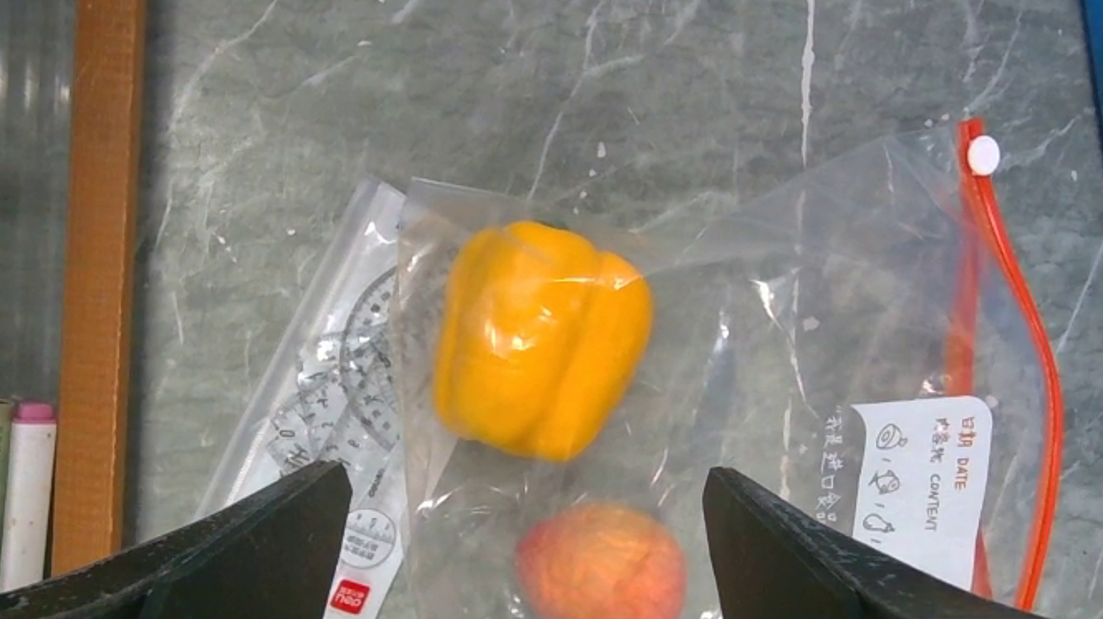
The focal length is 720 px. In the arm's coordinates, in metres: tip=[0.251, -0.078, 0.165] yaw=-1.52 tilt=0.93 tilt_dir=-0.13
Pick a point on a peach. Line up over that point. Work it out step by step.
Peach: at (600, 566)
Where the gripper would land: (464, 446)
Offset right in the picture ≈ 0.051 m
Offset up in the picture ≈ -0.045 m
Picture right, in the arm's axes = (cos(yaw), sin(yaw)) = (cos(-1.52), sin(-1.52)) = (0.051, -0.999)
Picture up, in the arm's axes = (-sin(yaw), cos(yaw)) = (0.999, 0.051)
Move = offset right * picture right + offset up * picture up = 0.051 * (0.051, -0.999) + (-0.045) * (0.999, 0.051) = (-0.042, -0.053) m
Target = tip + move = (0.251, -0.078) + (-0.042, -0.053) = (0.209, -0.131) m
Distance to move = sqrt((-0.042)^2 + (-0.053)^2) = 0.068 m
Lined up already (within 0.02 m)? 0.068 >= 0.02, so no
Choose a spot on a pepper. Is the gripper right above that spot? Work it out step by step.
Pepper: at (547, 313)
Where the gripper would land: (464, 446)
Offset right in the picture ≈ 0.024 m
Offset up in the picture ≈ 0.047 m
Picture right, in the arm's axes = (cos(yaw), sin(yaw)) = (cos(-1.52), sin(-1.52)) = (0.051, -0.999)
Picture up, in the arm's axes = (-sin(yaw), cos(yaw)) = (0.999, 0.051)
Move = offset right * picture right + offset up * picture up = 0.024 * (0.051, -0.999) + 0.047 * (0.999, 0.051) = (0.048, -0.022) m
Target = tip + move = (0.251, -0.078) + (0.048, -0.022) = (0.299, -0.100) m
Distance to move = sqrt(0.048^2 + (-0.022)^2) = 0.053 m
Lined up (within 0.02 m)? 0.053 >= 0.02, so no
